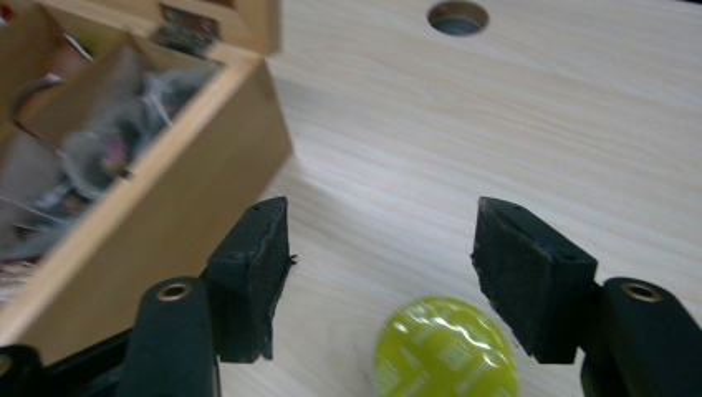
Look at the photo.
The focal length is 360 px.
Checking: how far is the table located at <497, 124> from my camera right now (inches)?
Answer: about 9.2 in
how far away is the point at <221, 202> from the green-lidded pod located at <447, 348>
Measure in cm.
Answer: about 12.5 cm
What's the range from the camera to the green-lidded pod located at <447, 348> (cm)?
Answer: about 13.6 cm
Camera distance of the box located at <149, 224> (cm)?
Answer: about 14.4 cm
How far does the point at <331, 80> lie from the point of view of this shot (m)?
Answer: about 0.265 m
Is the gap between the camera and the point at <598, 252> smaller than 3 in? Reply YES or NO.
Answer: NO
